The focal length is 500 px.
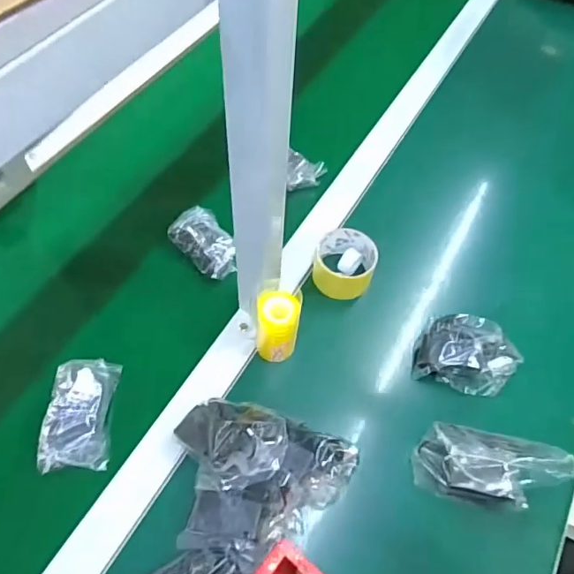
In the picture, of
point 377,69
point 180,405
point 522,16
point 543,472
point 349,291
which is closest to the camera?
point 543,472

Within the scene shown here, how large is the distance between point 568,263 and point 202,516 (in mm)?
736

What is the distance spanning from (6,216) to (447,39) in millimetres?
890

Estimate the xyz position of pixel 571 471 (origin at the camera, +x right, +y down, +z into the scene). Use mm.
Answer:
(278, 180, 491)

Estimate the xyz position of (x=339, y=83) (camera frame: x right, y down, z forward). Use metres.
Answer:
(0.103, -0.398, 0.985)

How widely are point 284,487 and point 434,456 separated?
170mm

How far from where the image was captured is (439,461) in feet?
1.811

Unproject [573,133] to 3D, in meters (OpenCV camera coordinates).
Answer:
(0.547, -0.292, 0.961)

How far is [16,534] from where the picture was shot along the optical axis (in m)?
0.579

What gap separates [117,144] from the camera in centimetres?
87.2

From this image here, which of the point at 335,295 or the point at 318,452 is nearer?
the point at 318,452

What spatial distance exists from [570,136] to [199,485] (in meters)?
0.916

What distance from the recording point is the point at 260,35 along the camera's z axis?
337 mm

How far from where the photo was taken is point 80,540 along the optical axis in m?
0.519

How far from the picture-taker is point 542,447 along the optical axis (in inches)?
20.75

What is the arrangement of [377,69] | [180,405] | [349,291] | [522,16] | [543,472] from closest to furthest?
[543,472] < [180,405] < [349,291] < [377,69] < [522,16]

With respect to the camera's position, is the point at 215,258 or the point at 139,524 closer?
the point at 139,524

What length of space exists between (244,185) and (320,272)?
0.247 metres

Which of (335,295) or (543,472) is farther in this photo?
(335,295)

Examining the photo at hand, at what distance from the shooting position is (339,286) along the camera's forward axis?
0.677 meters

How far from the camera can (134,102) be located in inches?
33.80

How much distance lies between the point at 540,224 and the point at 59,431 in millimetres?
925

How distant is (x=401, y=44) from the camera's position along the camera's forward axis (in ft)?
3.400
